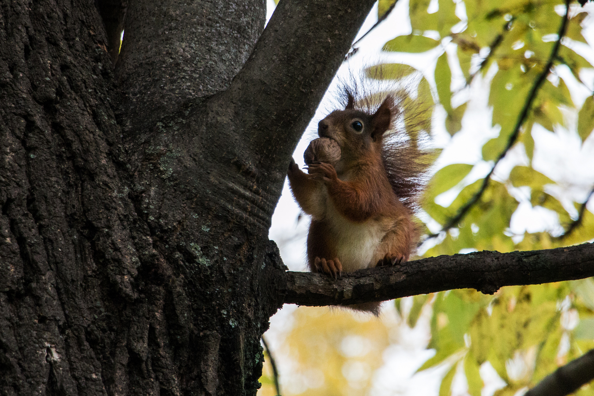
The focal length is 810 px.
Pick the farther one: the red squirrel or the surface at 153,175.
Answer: The farther one is the red squirrel.
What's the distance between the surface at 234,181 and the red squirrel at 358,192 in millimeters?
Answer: Somewhere around 223 millimeters.
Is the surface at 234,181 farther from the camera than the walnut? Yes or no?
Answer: No
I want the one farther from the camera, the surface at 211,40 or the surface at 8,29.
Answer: The surface at 211,40 is farther.
